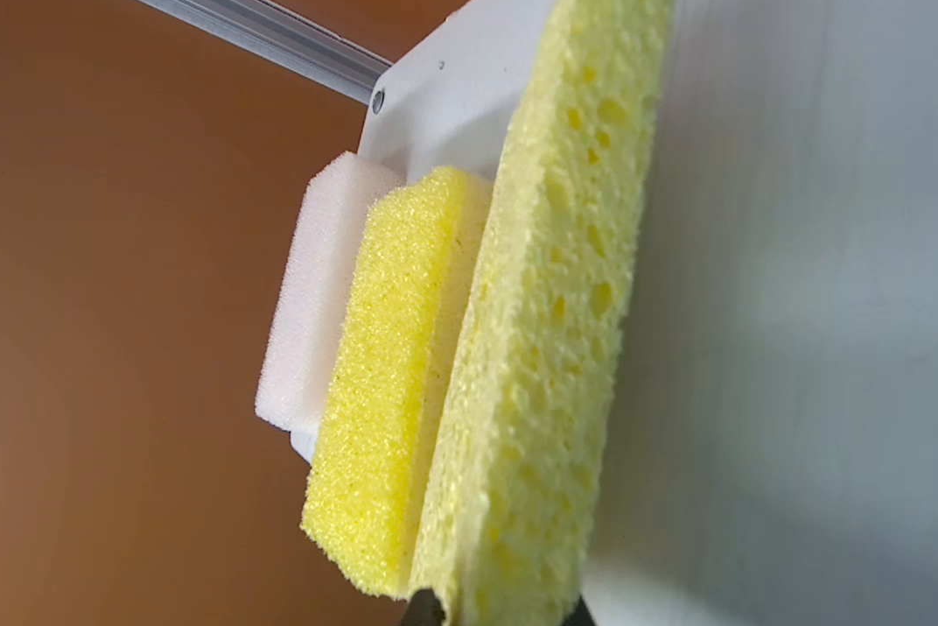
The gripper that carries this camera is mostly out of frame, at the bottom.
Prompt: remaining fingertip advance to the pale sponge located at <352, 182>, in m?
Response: roughly 0.180 m

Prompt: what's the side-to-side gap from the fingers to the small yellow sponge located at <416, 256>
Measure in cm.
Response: left 2.1 cm

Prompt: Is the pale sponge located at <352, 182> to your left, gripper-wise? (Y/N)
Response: Y

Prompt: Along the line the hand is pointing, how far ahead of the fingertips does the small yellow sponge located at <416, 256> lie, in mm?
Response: roughly 104 mm

